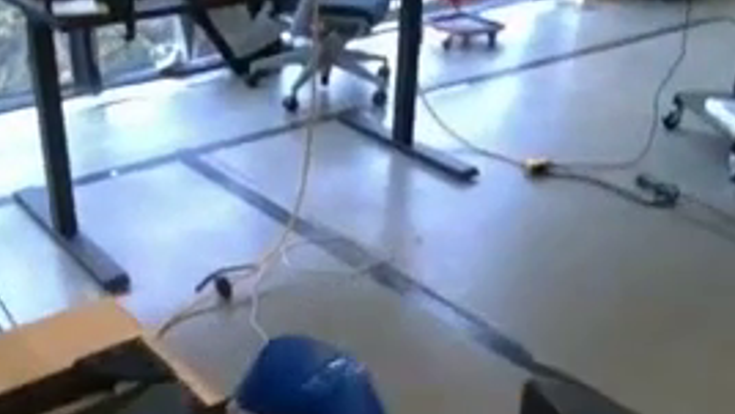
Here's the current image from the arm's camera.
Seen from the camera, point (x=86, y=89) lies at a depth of 3.8 metres.
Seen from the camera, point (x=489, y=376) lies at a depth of 2.1 metres.
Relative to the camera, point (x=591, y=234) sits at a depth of 2.8 metres.
